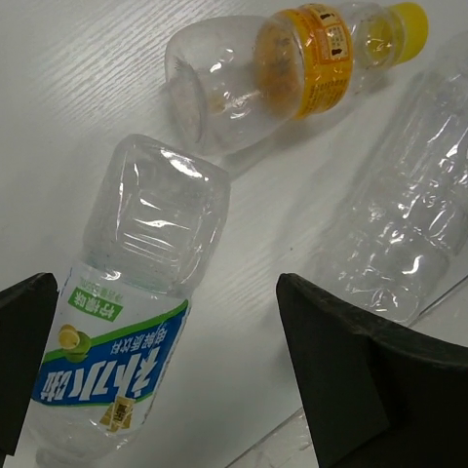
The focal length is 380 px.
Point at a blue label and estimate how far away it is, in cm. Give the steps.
Position in the image: (124, 366)
Endpoints: (104, 335), (126, 396)
Size in pixels = √((126 − 104)² + (396 − 335)²) = 65 px
Real size ≈ 3.0 cm
Distance = focal length × real size / size in pixels = 380 × 3.0 / 65 = 17.5 cm
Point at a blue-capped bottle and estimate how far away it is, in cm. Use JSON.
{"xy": [159, 216], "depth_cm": 18.0}
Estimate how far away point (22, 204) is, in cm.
22.4
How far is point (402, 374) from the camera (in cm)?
6.7
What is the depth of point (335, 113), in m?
0.243
